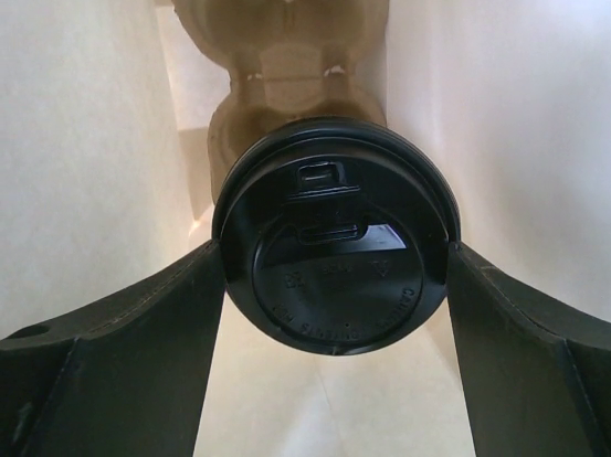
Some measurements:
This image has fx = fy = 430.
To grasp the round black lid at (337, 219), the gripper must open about 7.6 centimeters.
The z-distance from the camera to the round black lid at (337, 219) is 13.3 centimeters.
